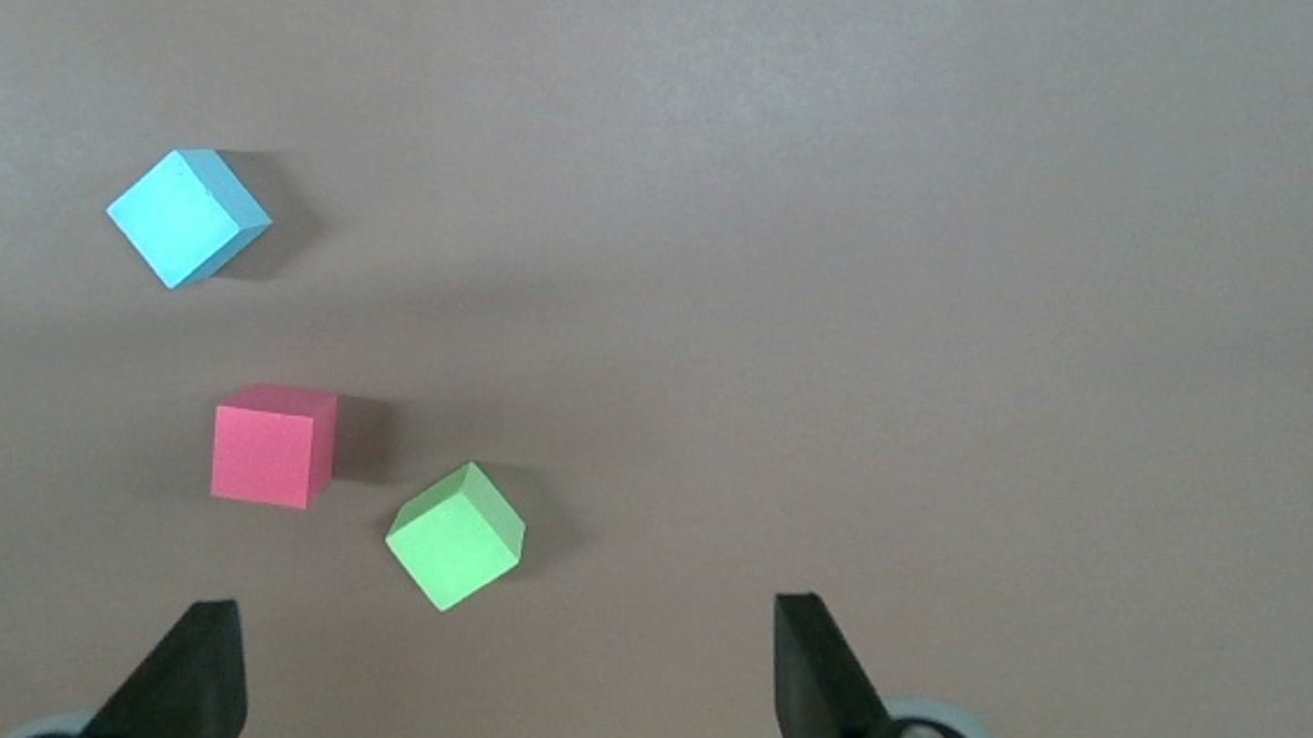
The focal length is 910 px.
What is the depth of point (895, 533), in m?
0.61
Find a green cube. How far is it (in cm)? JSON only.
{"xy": [454, 535], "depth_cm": 55.4}
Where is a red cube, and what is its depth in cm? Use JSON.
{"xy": [272, 444], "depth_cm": 55.5}
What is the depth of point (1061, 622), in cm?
61.2
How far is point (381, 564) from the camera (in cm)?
62.4
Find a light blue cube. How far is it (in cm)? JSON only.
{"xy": [188, 218], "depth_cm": 53.1}
